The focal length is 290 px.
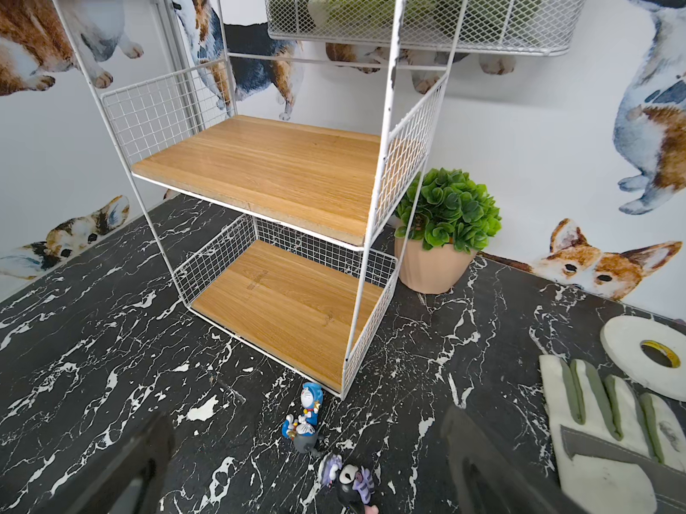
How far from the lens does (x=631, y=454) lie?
365 mm

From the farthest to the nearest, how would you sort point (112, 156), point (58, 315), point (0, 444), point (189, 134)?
point (189, 134), point (112, 156), point (58, 315), point (0, 444)

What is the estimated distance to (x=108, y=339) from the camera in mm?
423

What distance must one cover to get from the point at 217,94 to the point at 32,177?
42.9 centimetres

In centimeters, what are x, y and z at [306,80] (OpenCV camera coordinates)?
(-7.8, -33.8, 59.0)

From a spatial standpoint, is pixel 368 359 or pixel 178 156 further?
pixel 368 359

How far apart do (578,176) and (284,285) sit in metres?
0.492

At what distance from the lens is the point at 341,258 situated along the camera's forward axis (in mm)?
576

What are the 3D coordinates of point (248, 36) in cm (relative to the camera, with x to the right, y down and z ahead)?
(-20.3, -43.4, 59.2)

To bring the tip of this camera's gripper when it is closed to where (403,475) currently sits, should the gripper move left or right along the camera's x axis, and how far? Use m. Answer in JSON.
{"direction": "right", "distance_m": 0.077}

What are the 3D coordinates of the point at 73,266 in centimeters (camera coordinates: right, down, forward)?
(-55.5, 1.8, 52.9)

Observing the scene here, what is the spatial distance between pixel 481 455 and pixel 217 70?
2.720 ft

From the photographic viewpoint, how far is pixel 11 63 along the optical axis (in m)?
0.437

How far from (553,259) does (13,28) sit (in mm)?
1014

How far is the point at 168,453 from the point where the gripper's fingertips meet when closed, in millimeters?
46

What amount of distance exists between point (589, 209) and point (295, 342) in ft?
1.657

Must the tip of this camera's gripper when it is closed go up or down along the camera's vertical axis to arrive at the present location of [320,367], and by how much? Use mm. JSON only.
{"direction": "down", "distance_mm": 95}

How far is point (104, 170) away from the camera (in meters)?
0.615

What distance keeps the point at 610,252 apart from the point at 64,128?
1033 mm

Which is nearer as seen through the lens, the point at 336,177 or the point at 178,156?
the point at 336,177

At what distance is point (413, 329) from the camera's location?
47.2 centimetres

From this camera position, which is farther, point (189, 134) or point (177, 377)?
point (189, 134)

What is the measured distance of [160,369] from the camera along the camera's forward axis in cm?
39.6

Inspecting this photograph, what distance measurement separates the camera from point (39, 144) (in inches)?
19.64

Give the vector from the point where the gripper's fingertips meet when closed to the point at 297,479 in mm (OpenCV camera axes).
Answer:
(-42, 187, 228)

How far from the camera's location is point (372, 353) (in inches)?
17.28

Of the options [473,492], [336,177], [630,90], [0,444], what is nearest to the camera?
[473,492]
